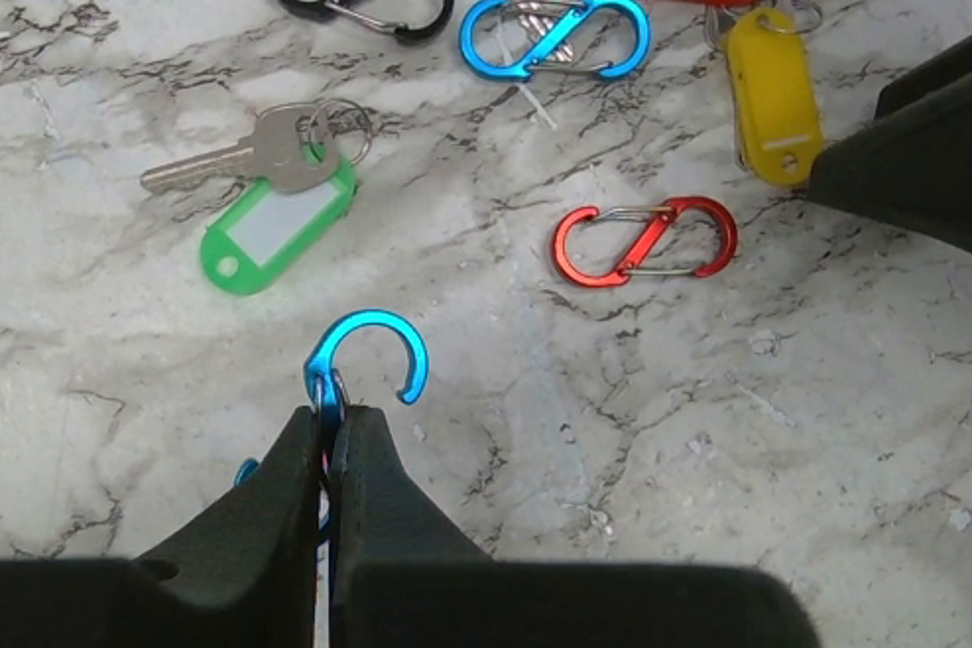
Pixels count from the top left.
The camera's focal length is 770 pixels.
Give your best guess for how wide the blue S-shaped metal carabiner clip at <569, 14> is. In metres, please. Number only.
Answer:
0.020
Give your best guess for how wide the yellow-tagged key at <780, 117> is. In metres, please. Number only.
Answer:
0.021
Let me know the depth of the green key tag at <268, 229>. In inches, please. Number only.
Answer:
8.1
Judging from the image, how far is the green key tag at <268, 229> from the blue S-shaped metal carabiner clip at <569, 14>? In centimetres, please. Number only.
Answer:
10.1
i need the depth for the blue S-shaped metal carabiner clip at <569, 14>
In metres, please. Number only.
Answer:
0.209
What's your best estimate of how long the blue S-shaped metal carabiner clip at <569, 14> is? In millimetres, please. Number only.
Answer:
52
